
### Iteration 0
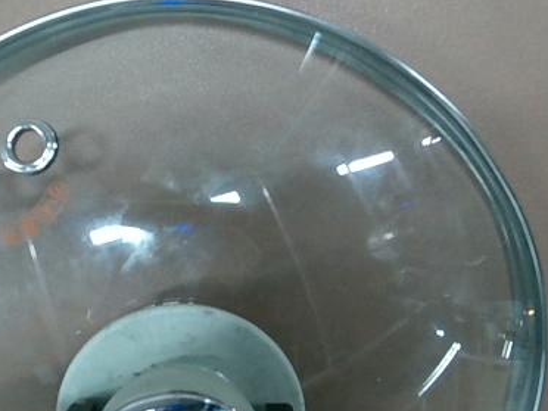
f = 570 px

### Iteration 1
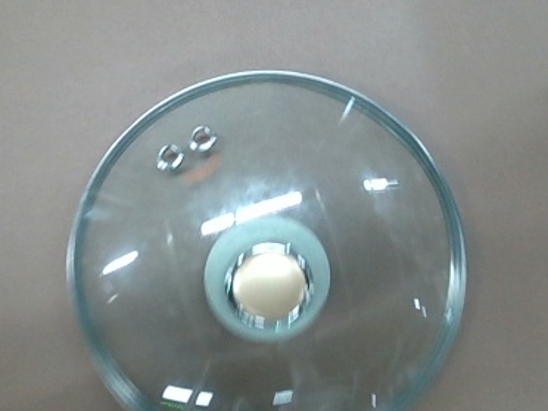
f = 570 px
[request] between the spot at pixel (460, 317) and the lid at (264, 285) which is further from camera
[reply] spot at pixel (460, 317)
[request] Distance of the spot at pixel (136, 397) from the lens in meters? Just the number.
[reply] 0.350
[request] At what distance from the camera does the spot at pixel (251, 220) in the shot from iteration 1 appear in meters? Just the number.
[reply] 0.347
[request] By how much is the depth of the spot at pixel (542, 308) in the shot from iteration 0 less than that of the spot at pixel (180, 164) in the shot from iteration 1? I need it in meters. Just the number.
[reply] 0.147
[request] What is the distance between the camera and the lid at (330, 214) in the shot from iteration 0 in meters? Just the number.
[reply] 0.190
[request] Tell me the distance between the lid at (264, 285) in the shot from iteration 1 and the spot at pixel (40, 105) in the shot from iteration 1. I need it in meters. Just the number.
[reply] 0.176
